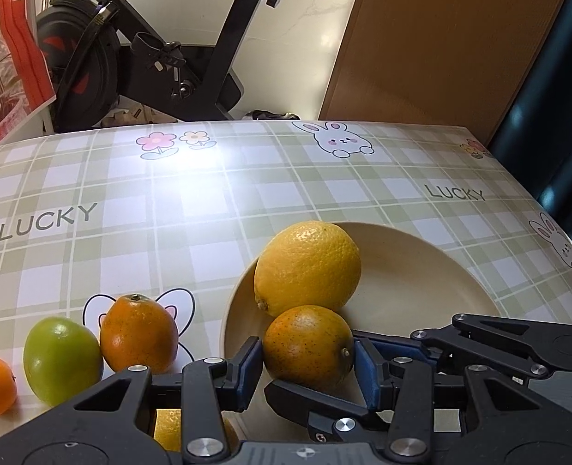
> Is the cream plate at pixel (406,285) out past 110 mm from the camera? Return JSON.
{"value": true}
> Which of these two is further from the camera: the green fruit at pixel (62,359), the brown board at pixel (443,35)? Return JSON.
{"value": "brown board"}
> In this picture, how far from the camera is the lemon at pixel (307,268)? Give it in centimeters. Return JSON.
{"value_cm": 18}
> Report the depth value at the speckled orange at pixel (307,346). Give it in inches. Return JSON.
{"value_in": 5}
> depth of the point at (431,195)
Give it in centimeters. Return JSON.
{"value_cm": 34}
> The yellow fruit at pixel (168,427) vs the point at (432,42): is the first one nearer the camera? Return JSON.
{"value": true}
